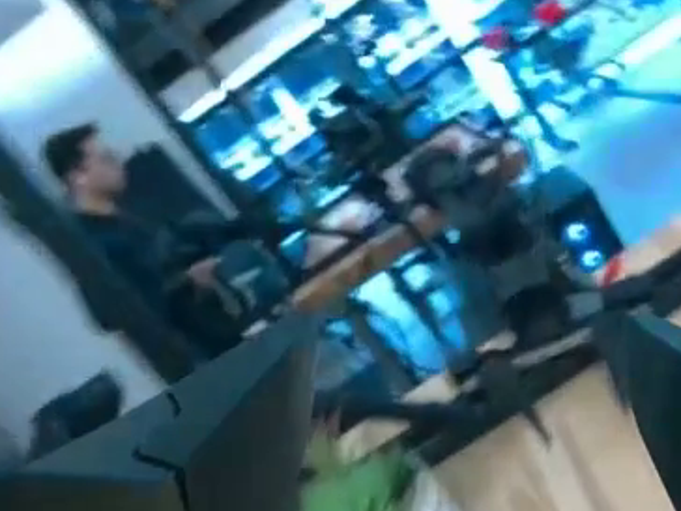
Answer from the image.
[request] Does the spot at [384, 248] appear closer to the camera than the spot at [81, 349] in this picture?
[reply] Yes
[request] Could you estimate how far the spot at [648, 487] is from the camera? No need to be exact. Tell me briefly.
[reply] 0.5 m or so.
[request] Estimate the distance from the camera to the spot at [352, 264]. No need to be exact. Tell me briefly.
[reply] Maybe 1.8 m.
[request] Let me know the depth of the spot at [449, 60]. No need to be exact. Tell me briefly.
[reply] Estimated at 4.3 m.
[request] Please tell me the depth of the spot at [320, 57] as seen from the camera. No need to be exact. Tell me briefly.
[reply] 4.3 m or so.
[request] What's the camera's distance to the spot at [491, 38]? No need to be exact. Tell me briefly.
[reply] Approximately 4.2 m.
